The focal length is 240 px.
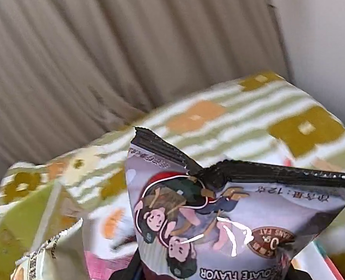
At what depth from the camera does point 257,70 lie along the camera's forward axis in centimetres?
138.0

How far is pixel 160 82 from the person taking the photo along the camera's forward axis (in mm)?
1422

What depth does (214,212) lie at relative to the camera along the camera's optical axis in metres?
0.081

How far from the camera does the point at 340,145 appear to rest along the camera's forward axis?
1.837 ft

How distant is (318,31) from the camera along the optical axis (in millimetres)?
798

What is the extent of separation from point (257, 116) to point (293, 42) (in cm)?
54.7

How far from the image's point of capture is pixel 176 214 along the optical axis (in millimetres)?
87

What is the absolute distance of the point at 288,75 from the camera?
129.0 centimetres

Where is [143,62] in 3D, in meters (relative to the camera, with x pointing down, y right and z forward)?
(-0.465, -0.177, 1.367)

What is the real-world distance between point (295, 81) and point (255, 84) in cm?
31.4

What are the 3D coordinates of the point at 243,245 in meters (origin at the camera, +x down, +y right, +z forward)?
(0.033, 0.022, 0.068)

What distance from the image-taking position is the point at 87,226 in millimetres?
490

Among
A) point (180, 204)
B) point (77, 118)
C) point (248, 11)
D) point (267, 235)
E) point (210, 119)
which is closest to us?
point (267, 235)

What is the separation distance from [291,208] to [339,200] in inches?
0.73

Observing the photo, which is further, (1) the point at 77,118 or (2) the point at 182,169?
(1) the point at 77,118

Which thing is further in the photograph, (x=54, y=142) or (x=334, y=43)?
(x=54, y=142)

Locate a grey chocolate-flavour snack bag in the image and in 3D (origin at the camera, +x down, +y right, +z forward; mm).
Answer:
(219, 250), at (36, 15, 70)

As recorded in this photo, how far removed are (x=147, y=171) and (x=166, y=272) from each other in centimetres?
4.7
